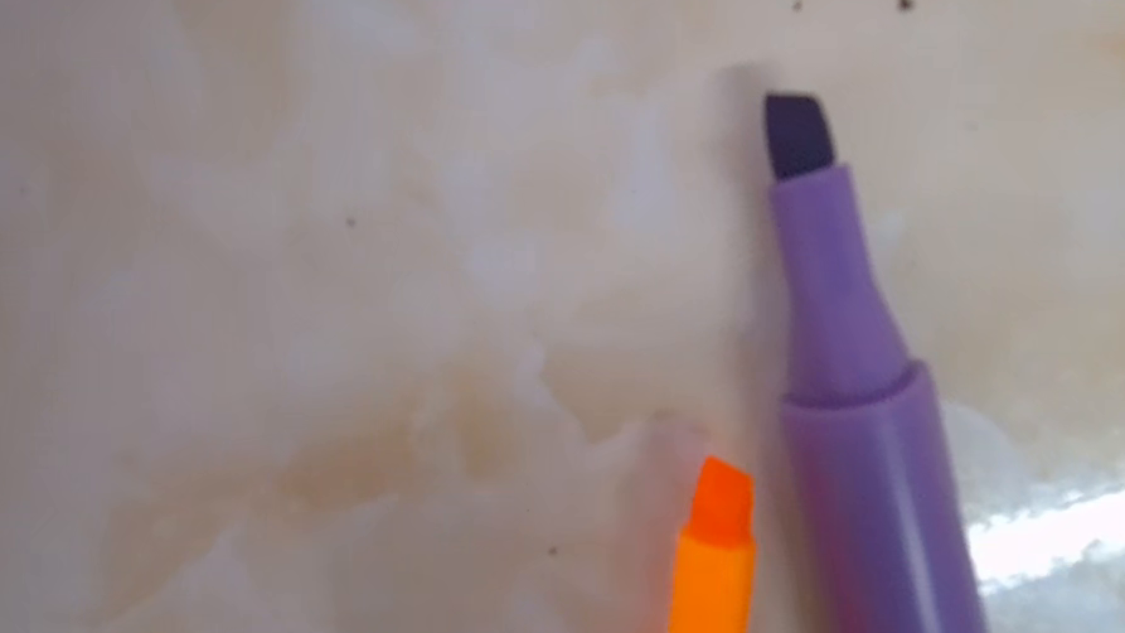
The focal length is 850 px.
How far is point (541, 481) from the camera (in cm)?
9.0
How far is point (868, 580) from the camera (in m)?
0.08
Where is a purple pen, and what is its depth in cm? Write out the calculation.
Pixel: (864, 423)
Edge pixels: (831, 618), (975, 586)
Apparent size = √((975 - 831)² + (618 - 586)²) = 148 px
Real size ≈ 1.4 cm
Distance from the camera = focal length × real size / apparent size = 850 × 1.4 / 148 = 8.0 cm
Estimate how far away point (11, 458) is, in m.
0.09
